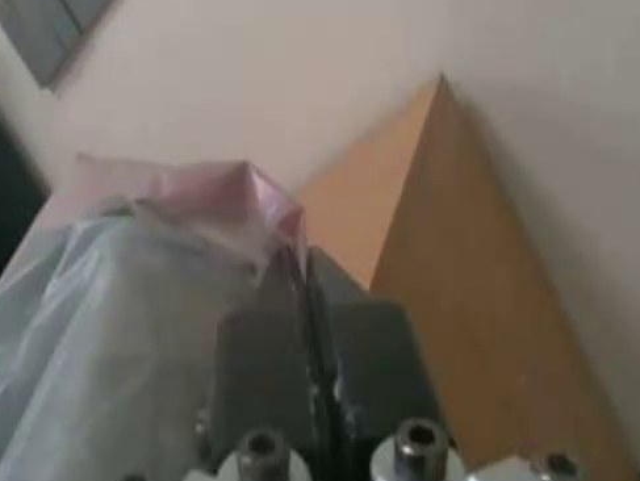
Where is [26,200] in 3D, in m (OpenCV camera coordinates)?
(-0.373, -0.039, 0.774)

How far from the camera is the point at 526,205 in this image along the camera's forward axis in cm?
63.6

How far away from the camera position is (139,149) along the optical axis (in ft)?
2.399

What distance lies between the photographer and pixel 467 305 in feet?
1.545

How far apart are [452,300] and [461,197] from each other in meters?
0.102

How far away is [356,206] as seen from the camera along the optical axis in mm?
493

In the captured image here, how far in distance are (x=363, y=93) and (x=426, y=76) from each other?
2.41 inches

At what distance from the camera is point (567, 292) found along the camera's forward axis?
0.657 metres

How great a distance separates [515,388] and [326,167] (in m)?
0.268

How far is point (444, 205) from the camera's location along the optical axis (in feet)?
1.644

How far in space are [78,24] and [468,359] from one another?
50.4 centimetres

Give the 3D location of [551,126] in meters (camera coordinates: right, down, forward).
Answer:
(0.205, -0.076, 0.605)

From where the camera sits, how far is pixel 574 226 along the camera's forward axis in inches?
24.88

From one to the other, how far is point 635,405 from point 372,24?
15.56 inches

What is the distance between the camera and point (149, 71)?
691 millimetres

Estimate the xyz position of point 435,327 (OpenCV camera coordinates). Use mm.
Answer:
(72, 42, 417)

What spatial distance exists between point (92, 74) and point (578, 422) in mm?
567

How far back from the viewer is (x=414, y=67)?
617 millimetres
